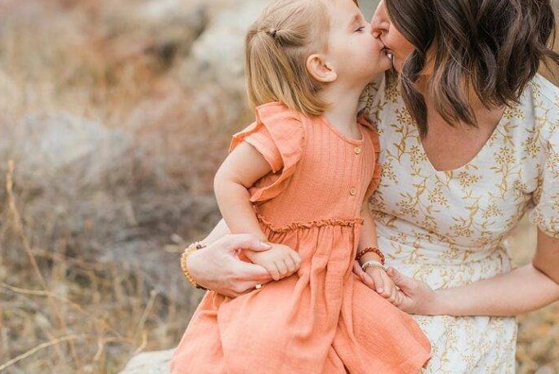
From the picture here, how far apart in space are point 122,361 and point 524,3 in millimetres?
1831

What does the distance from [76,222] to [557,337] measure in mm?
2077

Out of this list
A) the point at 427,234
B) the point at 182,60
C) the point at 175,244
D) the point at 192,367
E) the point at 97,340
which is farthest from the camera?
the point at 182,60

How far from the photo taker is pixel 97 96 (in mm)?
4630

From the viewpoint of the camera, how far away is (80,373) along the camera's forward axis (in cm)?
231

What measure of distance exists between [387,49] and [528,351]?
192 centimetres

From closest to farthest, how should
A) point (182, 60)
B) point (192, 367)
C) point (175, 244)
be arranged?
point (192, 367)
point (175, 244)
point (182, 60)

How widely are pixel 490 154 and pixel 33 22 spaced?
503 cm

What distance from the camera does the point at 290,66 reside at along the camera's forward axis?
1.62m

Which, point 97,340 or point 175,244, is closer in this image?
point 97,340

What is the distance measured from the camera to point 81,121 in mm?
3647

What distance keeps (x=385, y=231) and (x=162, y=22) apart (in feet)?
14.8

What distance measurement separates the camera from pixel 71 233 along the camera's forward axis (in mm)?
3069

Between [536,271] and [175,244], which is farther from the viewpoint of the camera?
[175,244]

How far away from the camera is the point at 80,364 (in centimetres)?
253

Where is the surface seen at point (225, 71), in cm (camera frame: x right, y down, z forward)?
(-33, -71, 447)

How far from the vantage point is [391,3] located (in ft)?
5.17

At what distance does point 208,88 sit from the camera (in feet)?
14.2

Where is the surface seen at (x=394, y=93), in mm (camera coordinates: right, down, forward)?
(281, -229, 1786)

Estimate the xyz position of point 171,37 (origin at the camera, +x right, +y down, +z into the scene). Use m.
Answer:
(-0.86, -1.19, 5.75)

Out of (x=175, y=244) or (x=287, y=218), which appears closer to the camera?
(x=287, y=218)

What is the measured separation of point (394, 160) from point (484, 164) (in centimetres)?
21

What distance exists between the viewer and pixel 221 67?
4.54m
